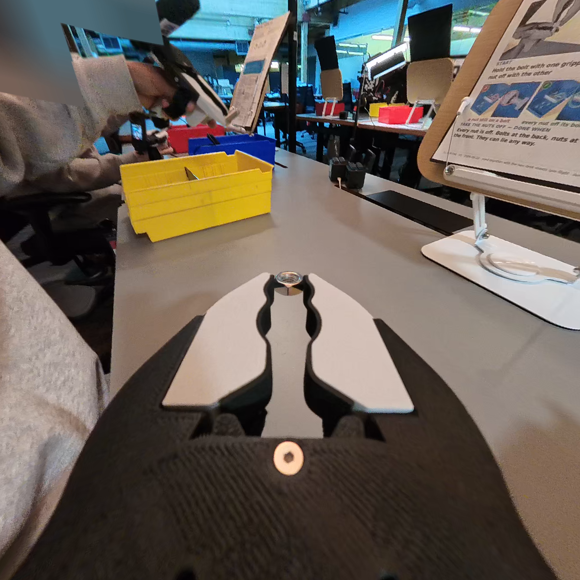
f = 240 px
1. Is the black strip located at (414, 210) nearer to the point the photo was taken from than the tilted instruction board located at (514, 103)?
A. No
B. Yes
A
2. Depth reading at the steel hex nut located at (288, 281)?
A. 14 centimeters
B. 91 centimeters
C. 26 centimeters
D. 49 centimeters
A
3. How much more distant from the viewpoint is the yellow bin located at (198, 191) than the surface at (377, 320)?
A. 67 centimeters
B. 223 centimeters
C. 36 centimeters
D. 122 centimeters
C
